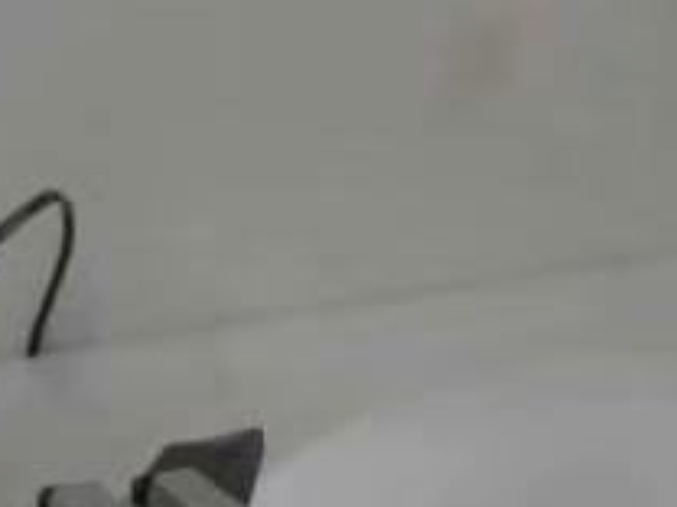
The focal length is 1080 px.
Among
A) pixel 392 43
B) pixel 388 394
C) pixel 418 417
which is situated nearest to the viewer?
pixel 418 417

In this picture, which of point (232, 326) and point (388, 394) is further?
point (232, 326)

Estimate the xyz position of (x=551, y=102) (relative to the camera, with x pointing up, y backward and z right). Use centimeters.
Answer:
(9.4, -65.2, 13.2)

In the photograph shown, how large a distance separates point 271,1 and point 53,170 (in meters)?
0.174

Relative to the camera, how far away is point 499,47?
642mm

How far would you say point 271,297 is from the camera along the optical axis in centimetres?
70.1

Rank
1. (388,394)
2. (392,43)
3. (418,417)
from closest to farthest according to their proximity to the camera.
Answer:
(418,417), (388,394), (392,43)

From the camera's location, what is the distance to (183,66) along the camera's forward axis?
657mm

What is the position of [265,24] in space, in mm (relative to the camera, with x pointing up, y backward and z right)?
(138, -646, -43)

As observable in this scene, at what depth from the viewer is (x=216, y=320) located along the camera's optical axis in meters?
0.708

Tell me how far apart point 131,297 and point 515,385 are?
298 millimetres

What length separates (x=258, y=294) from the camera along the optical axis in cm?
70.1

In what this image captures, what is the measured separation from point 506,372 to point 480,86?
0.610 ft

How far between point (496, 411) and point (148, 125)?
301 millimetres

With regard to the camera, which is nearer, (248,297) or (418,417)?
(418,417)

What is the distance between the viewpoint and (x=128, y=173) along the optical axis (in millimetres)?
681

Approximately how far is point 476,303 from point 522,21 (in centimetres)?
17.5

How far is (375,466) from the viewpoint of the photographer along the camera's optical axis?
0.469 m

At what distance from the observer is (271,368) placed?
63.0 cm

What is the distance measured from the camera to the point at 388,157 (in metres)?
0.668

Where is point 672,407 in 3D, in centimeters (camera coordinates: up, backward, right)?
(-6.9, -47.0, 14.9)

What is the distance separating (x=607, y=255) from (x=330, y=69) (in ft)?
0.696

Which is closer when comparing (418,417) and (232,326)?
(418,417)
